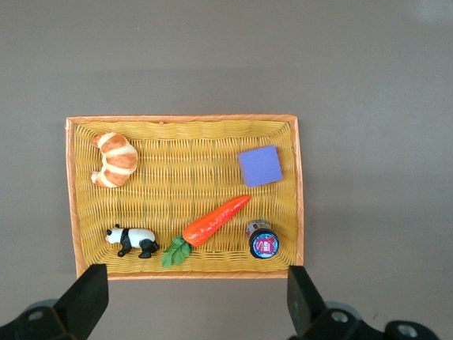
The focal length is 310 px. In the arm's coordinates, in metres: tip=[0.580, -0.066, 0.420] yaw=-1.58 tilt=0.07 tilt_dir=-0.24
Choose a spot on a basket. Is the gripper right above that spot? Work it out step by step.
Basket: at (186, 174)
Going straight down, the gripper lands at: (208, 197)
Error right in the picture ≈ -0.039 m
Error up in the picture ≈ 0.045 m
Picture right, in the arm's axes = (cos(yaw), sin(yaw)) = (cos(-1.58), sin(-1.58)) = (-0.009, -1.000)
Picture up, in the arm's axes = (-sin(yaw), cos(yaw)) = (1.000, -0.009)
Move = error right * picture right + error up * picture up = -0.039 * (-0.009, -1.000) + 0.045 * (1.000, -0.009) = (0.045, 0.039) m
Target = tip + move = (0.580, -0.066) + (0.045, 0.039) = (0.625, -0.027) m
Length of the move = sqrt(0.045^2 + 0.039^2) = 0.060 m
Lined up (within 0.02 m)? 0.060 >= 0.02, so no
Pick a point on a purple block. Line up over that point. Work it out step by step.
Purple block: at (258, 164)
Going straight down, the gripper lands at: (208, 197)
Error right in the picture ≈ 0.088 m
Error up in the picture ≈ 0.062 m
Picture right, in the arm's axes = (cos(yaw), sin(yaw)) = (cos(-1.58), sin(-1.58)) = (-0.009, -1.000)
Picture up, in the arm's axes = (-sin(yaw), cos(yaw)) = (1.000, -0.009)
Move = error right * picture right + error up * picture up = 0.088 * (-0.009, -1.000) + 0.062 * (1.000, -0.009) = (0.061, -0.089) m
Target = tip + move = (0.580, -0.066) + (0.061, -0.089) = (0.641, -0.155) m
Length of the move = sqrt(0.061^2 + (-0.089)^2) = 0.108 m
Lined up before moving (within 0.02 m)? 0.108 >= 0.02, so no
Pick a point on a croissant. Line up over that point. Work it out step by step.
Croissant: at (120, 158)
Going straight down, the gripper lands at: (208, 197)
Error right in the picture ≈ -0.149 m
Error up in the picture ≈ 0.076 m
Picture right, in the arm's axes = (cos(yaw), sin(yaw)) = (cos(-1.58), sin(-1.58)) = (-0.009, -1.000)
Picture up, in the arm's axes = (-sin(yaw), cos(yaw)) = (1.000, -0.009)
Move = error right * picture right + error up * picture up = -0.149 * (-0.009, -1.000) + 0.076 * (1.000, -0.009) = (0.077, 0.148) m
Target = tip + move = (0.580, -0.066) + (0.077, 0.148) = (0.657, 0.082) m
Length of the move = sqrt(0.077^2 + 0.148^2) = 0.167 m
Lined up before moving (within 0.02 m)? 0.167 >= 0.02, so no
